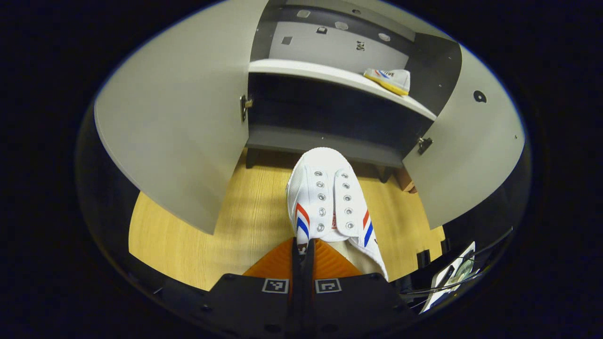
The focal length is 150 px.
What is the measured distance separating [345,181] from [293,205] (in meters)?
0.065

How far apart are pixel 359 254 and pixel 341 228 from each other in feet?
0.137

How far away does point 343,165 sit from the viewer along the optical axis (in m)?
0.179

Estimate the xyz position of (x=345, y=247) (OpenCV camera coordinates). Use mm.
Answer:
(46, 91, 135)

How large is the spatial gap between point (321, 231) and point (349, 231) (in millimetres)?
27

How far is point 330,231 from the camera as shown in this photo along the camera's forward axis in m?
0.132

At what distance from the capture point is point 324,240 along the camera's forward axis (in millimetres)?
130

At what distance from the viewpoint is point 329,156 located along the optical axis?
0.608 feet

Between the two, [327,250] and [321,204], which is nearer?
[327,250]

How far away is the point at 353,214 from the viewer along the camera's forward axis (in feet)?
0.458

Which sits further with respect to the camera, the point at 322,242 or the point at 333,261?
the point at 322,242

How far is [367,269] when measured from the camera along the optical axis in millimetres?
110

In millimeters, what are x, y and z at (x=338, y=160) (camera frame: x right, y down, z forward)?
(47, -17, 184)

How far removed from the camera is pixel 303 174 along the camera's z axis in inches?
6.44

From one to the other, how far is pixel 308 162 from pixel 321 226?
0.083 m

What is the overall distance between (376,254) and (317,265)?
70 mm

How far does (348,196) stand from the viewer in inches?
6.00

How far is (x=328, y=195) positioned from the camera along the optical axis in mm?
151

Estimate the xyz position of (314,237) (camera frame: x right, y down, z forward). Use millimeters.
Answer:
(13, 69, 127)

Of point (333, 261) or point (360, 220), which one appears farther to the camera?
point (360, 220)

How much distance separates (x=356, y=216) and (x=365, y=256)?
5.1 centimetres
